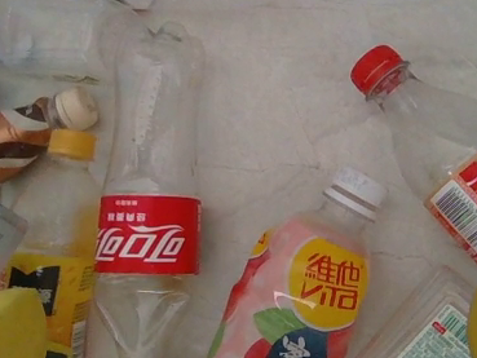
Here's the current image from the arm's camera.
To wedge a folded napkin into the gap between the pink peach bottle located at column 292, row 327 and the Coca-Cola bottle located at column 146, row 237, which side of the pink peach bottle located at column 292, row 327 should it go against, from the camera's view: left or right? Left
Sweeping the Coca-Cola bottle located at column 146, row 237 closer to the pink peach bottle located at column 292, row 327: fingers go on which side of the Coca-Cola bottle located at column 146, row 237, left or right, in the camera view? Left
